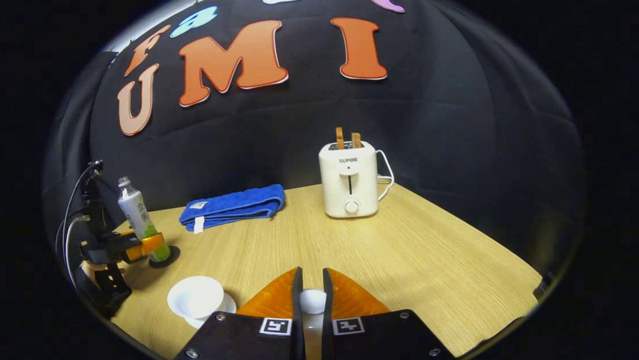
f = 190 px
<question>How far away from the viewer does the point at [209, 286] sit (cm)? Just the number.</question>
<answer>14.9</answer>
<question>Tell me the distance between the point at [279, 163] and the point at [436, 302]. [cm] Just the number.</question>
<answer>57.2</answer>
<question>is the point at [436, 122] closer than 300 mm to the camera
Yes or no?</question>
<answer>No</answer>
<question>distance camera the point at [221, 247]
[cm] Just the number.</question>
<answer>32.7</answer>
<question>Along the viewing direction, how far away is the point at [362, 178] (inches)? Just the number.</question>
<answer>14.2</answer>
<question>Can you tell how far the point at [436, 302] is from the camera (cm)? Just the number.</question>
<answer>13.6</answer>
